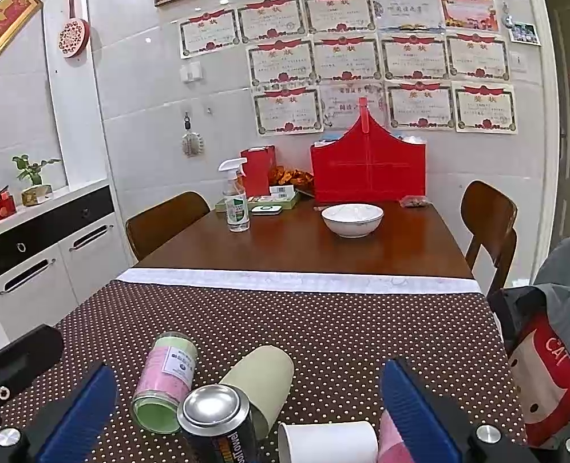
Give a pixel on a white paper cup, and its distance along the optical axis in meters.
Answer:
(329, 456), 0.263 meters

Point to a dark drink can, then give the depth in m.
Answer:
(224, 442), 0.244 m

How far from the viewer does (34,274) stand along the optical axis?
3.850ft

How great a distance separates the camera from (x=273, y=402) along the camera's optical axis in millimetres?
337

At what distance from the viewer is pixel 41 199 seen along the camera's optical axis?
1.264 meters

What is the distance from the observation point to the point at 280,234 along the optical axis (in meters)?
0.973

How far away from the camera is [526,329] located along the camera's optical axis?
63.3 cm

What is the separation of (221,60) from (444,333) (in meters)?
1.338

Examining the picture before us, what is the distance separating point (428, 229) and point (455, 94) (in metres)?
0.662

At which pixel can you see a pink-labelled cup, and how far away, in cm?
(166,379), 36.2 cm

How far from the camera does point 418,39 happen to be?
1156mm

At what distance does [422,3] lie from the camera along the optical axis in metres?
1.095

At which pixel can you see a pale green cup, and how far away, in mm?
(264, 379), 352 mm

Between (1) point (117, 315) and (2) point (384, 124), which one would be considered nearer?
(1) point (117, 315)

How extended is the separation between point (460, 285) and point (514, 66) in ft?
3.520

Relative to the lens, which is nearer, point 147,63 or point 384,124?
point 384,124

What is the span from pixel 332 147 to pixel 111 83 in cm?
114.5

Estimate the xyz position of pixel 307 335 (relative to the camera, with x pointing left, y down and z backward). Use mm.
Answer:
(-36, 158, -527)

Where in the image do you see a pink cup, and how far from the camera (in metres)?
(395, 456), 0.268 metres

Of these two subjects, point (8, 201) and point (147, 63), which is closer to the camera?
point (8, 201)

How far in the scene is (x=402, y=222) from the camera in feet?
3.253

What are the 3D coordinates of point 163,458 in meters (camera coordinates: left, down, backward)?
(0.131, 0.250, -0.315)
